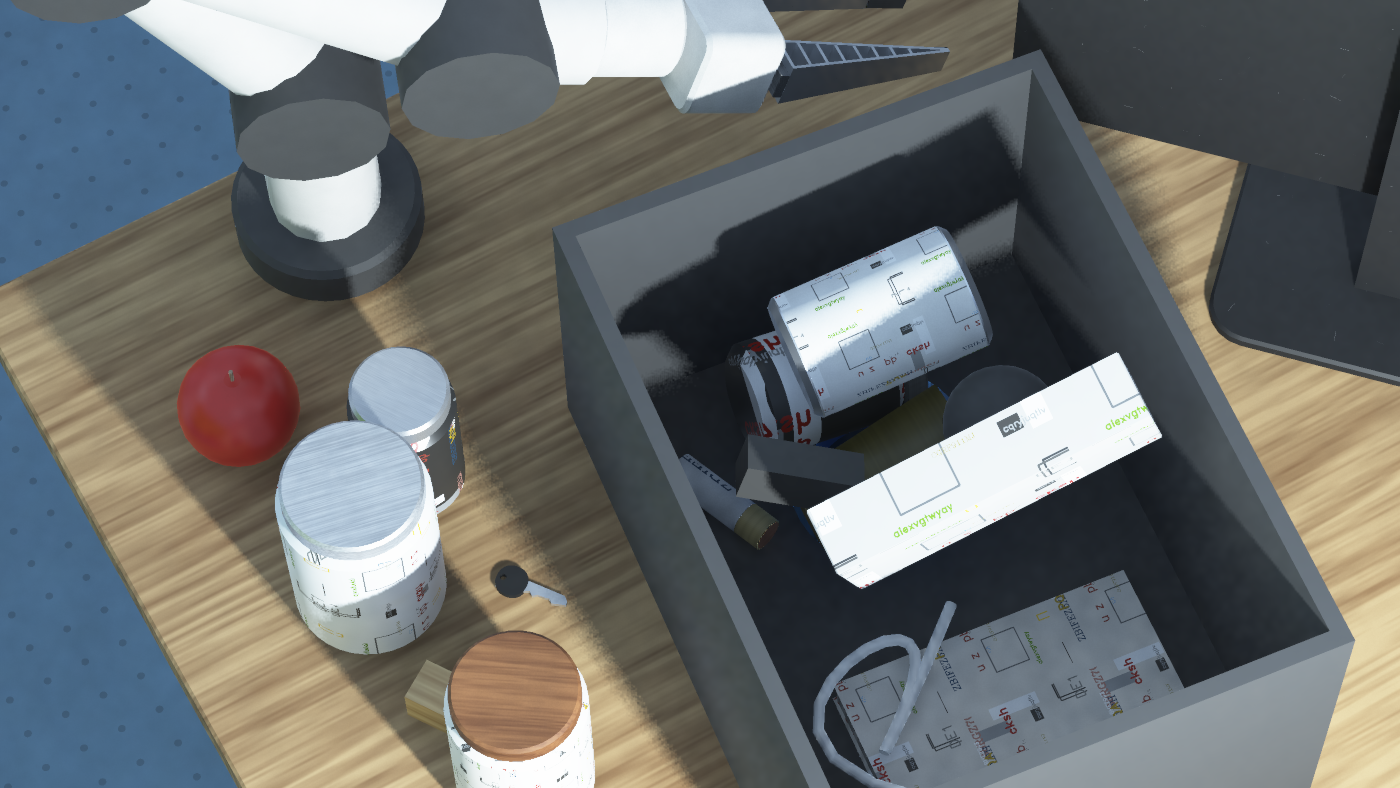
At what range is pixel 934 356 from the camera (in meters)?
2.391

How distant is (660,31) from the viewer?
2434 millimetres

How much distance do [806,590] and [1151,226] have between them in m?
0.328

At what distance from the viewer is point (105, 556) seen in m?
3.352

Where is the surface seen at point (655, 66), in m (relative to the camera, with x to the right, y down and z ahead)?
(-0.026, -0.188, 2.447)

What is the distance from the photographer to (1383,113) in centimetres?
247.3

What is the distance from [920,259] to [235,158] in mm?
1246

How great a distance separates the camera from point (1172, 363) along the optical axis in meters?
2.370

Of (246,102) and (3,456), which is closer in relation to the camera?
(246,102)

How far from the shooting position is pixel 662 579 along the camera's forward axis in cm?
246.3

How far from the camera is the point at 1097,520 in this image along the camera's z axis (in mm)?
2539

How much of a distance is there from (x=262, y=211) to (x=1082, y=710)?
23.14 inches

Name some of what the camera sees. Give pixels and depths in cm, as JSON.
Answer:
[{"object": "block", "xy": [429, 695], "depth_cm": 246.7}]

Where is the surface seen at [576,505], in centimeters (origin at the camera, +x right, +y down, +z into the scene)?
(-7.4, 6.7, 255.1)

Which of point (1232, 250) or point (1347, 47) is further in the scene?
point (1232, 250)

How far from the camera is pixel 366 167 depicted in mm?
2554

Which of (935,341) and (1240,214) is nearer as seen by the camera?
(935,341)

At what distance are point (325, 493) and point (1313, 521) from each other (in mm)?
593
